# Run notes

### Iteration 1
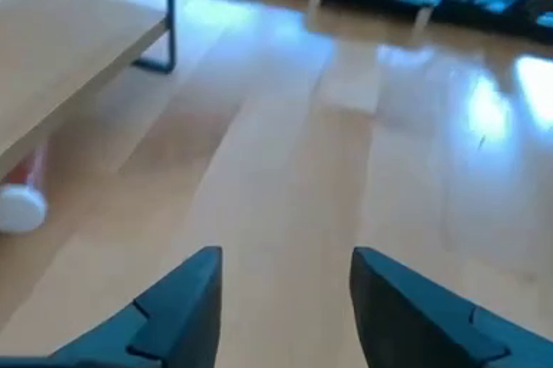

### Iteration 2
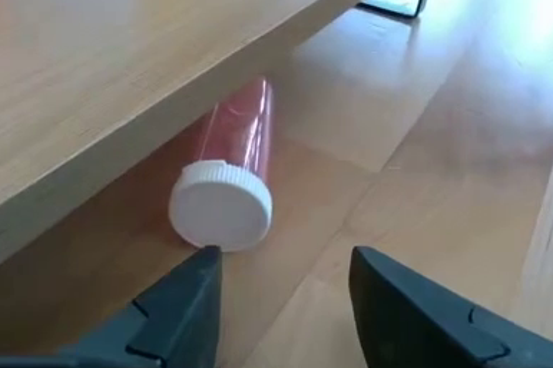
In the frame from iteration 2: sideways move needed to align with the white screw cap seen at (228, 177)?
My estimate is 1.4 centimetres to the left.
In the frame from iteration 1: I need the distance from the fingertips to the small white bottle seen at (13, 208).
Close to 18.9 centimetres.
